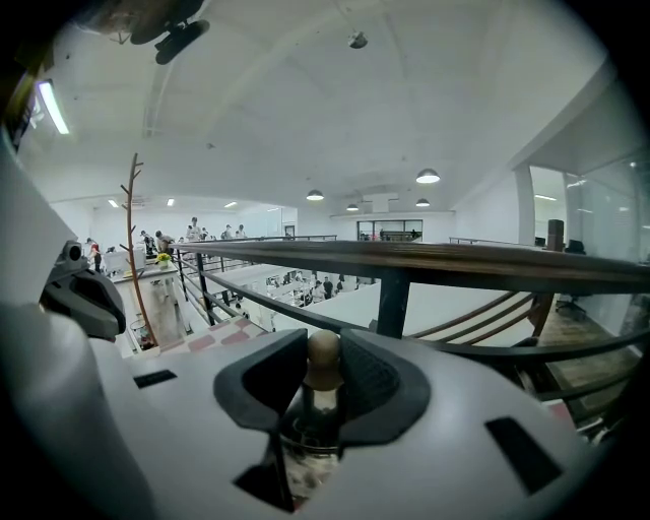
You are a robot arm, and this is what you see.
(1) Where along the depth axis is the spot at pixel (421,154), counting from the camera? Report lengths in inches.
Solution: 126.6 inches
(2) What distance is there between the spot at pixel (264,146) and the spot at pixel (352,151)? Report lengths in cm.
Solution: 231.7 centimetres
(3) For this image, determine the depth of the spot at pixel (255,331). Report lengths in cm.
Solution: 45.3 centimetres
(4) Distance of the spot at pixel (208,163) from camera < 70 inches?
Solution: no
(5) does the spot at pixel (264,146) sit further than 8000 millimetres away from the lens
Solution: no
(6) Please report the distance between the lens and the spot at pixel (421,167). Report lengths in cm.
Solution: 372.7 centimetres
